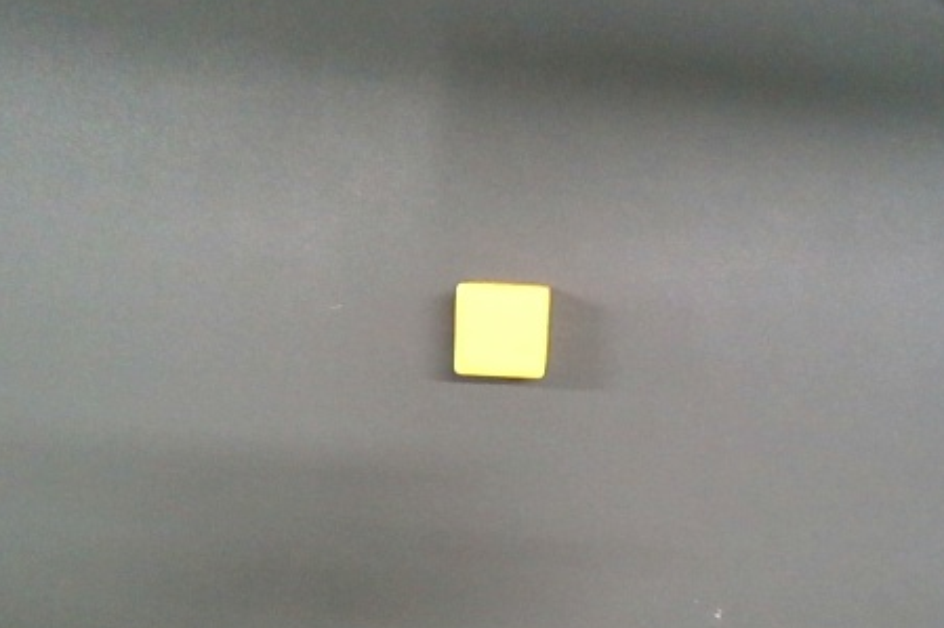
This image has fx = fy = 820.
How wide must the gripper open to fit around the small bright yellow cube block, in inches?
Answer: 2.0 inches
